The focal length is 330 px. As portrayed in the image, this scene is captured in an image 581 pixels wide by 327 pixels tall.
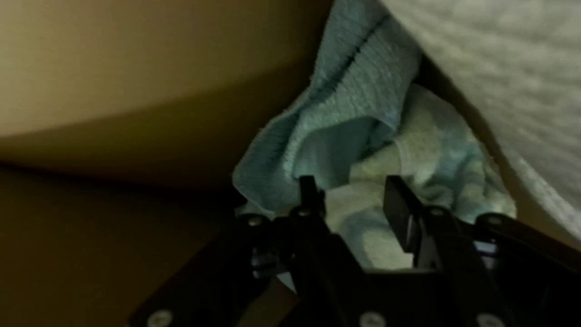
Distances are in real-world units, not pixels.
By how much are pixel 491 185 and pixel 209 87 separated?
17.6cm

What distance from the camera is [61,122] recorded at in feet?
0.56

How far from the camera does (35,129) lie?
170mm

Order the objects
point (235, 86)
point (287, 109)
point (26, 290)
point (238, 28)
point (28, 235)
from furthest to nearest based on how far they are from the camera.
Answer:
point (287, 109) → point (235, 86) → point (238, 28) → point (28, 235) → point (26, 290)

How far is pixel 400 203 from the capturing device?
14.8cm

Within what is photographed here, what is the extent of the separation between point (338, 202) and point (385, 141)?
5.0cm

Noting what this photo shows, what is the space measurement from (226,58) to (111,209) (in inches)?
4.57

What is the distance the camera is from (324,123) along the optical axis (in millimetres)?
172

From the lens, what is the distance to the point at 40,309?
13.0 centimetres

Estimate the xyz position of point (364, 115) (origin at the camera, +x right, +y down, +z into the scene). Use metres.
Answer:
(0.036, -0.025, 0.168)

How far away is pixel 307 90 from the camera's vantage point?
0.763 ft

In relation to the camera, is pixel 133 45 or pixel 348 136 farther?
pixel 348 136

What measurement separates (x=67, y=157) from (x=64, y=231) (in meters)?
0.04

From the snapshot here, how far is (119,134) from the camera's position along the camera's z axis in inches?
7.51

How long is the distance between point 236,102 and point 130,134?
6.6cm

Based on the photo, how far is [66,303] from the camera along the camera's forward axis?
0.452 ft

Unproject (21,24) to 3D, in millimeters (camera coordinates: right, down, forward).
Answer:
(-114, -59, 141)

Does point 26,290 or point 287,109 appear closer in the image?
point 26,290

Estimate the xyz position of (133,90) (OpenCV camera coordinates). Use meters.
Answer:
(-0.084, -0.039, 0.177)

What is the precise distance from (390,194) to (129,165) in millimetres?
161

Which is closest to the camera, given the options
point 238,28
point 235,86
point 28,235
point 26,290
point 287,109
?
point 26,290

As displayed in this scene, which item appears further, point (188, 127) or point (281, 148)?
point (281, 148)

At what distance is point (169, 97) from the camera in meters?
0.19
